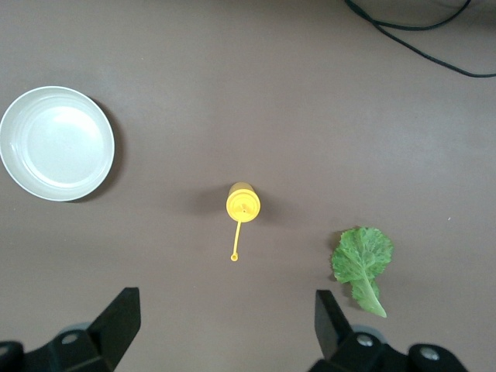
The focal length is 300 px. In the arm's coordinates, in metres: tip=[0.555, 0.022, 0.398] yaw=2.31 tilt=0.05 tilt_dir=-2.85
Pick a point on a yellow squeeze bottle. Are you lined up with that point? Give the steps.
Yellow squeeze bottle: pixel (243, 201)
Where the gripper would land: (236, 217)
Error right in the picture ≈ 0.010 m
Error up in the picture ≈ 0.022 m
Picture right, in the arm's axes = (cos(yaw), sin(yaw)) = (cos(2.31), sin(2.31)) = (-0.674, 0.739)
Picture up, in the arm's axes = (-sin(yaw), cos(yaw)) = (-0.739, -0.674)
Move = error right × picture right + error up × picture up = 0.010 × (-0.674, 0.739) + 0.022 × (-0.739, -0.674) = (-0.023, -0.007) m
Target = tip + move = (0.555, 0.022) + (-0.023, -0.007) = (0.532, 0.015) m
Length of the move = √((-0.023)² + (-0.007)²) = 0.024 m
Lined up (within 0.02 m)? 0.024 ≥ 0.02, so no
